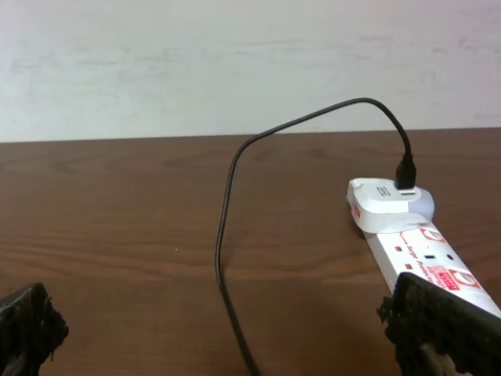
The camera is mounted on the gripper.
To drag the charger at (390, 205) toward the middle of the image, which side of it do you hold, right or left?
left

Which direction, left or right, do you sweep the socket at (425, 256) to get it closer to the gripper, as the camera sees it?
left

